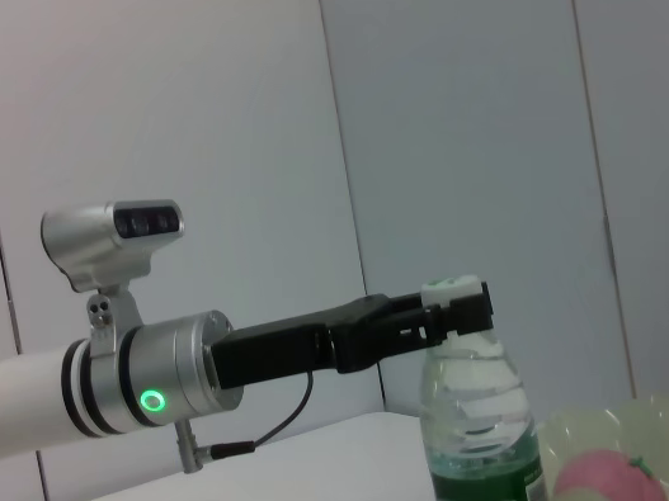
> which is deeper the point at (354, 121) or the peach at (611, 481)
The point at (354, 121).
